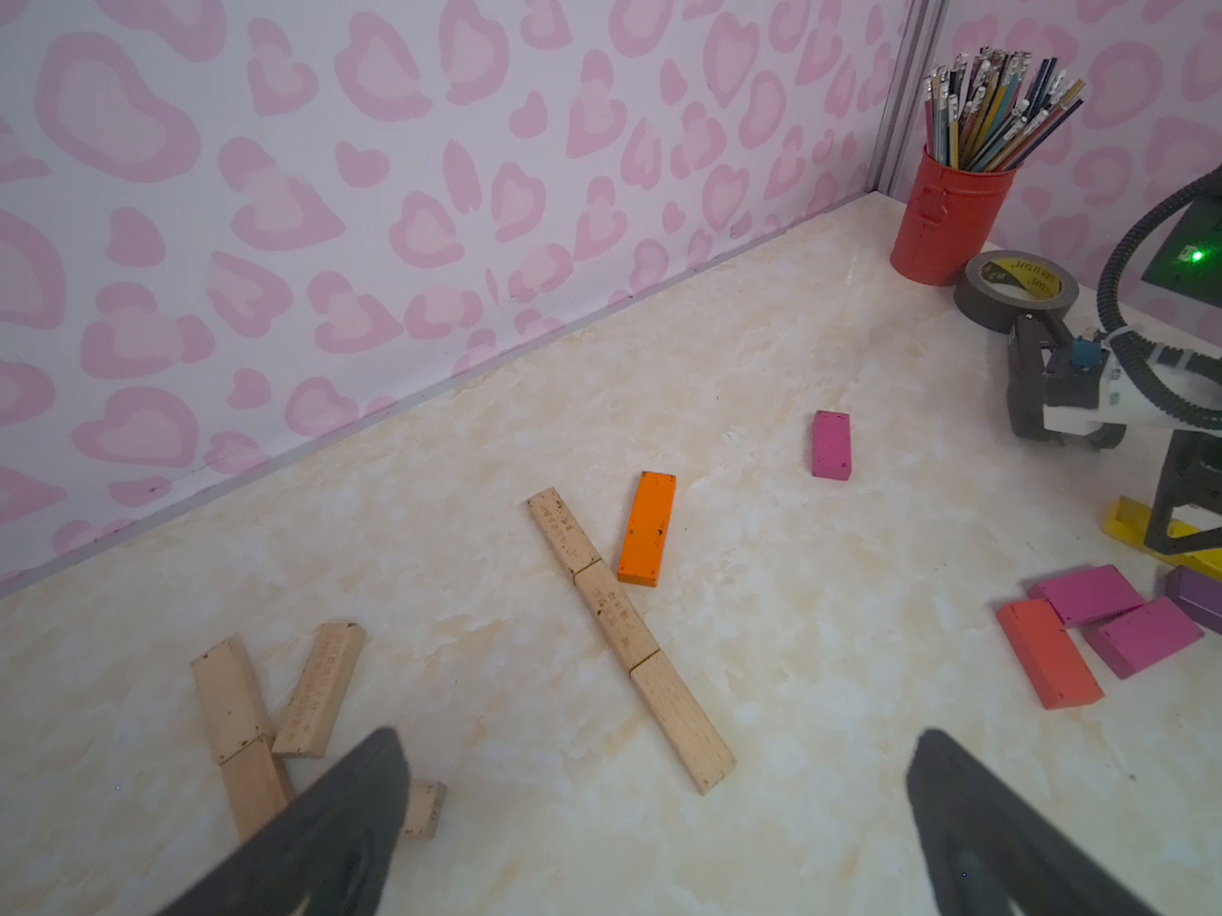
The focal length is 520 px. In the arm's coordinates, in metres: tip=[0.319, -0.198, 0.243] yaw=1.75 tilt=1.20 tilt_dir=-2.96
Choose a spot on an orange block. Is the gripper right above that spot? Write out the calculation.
Orange block: at (639, 568)
Spot straight below the gripper: (670, 886)
Offset right in the image: about -0.019 m
Offset up in the image: about 0.169 m
Image right, in the arm's axes = (cos(yaw), sin(yaw)) = (cos(1.75), sin(1.75)) = (-0.178, 0.984)
Image up, in the arm's axes = (-sin(yaw), cos(yaw)) = (-0.984, -0.178)
Move = offset right * image right + offset up * image up = -0.019 * (-0.178, 0.984) + 0.169 * (-0.984, -0.178) = (-0.163, -0.049) m
New position = tip + move = (0.319, -0.198) + (-0.163, -0.049) = (0.156, -0.247) m
Length of the move = sqrt((-0.163)^2 + (-0.049)^2) = 0.170 m
Lined up (within 0.02 m)? 0.170 >= 0.02, so no
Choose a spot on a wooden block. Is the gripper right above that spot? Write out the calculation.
Wooden block: at (320, 693)
Spot straight below the gripper: (670, 886)
Offset right in the image: about -0.217 m
Offset up in the image: about 0.091 m
Image right, in the arm's axes = (cos(yaw), sin(yaw)) = (cos(1.75), sin(1.75)) = (-0.178, 0.984)
Image up, in the arm's axes = (-sin(yaw), cos(yaw)) = (-0.984, -0.178)
Move = offset right * image right + offset up * image up = -0.217 * (-0.178, 0.984) + 0.091 * (-0.984, -0.178) = (-0.051, -0.230) m
New position = tip + move = (0.319, -0.198) + (-0.051, -0.230) = (0.268, -0.428) m
Length of the move = sqrt((-0.051)^2 + (-0.230)^2) = 0.236 m
Lined up (within 0.02 m)? 0.236 >= 0.02, so no
